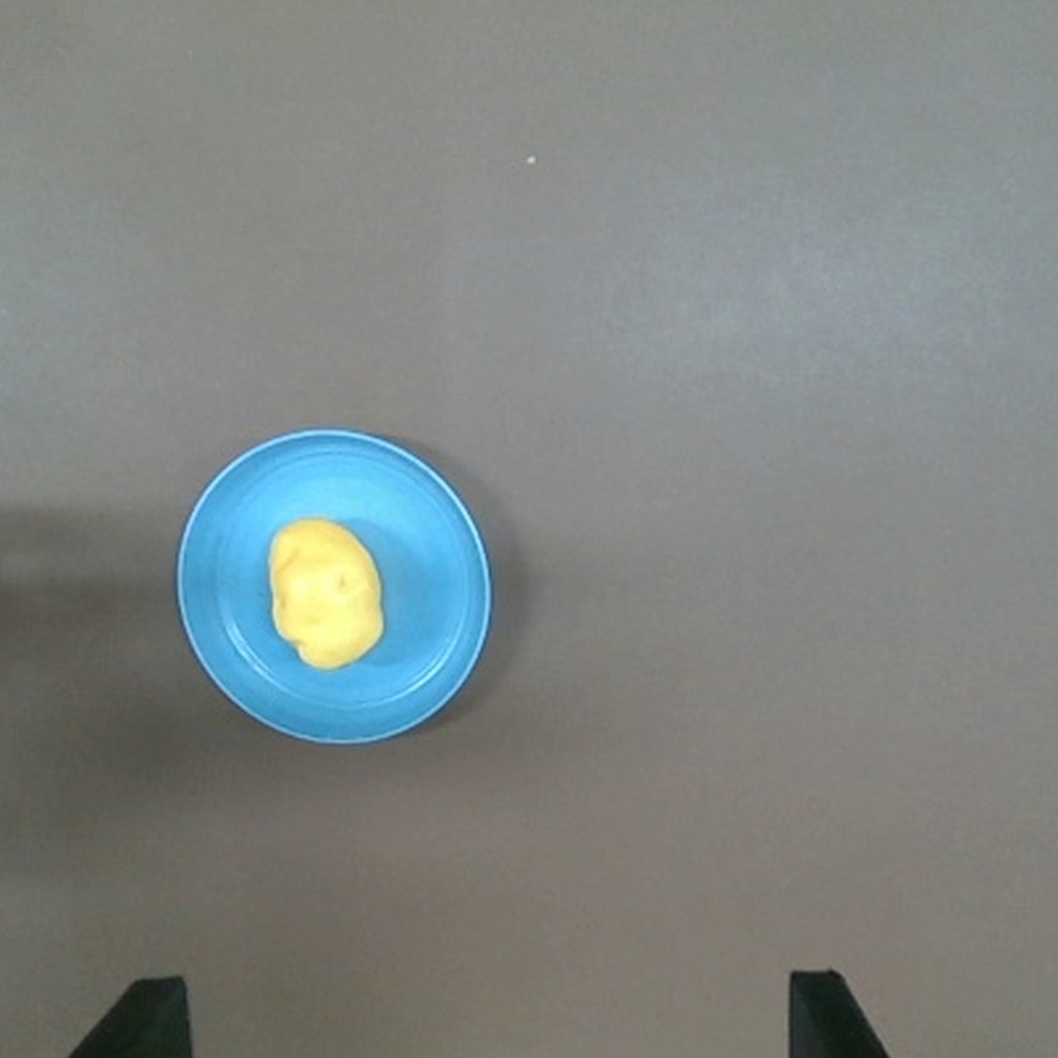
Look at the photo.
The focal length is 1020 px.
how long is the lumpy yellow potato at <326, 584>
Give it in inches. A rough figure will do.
~3 inches
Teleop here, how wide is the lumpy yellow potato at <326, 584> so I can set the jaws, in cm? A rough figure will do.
~6 centimetres
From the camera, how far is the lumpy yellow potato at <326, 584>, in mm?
~596 millimetres
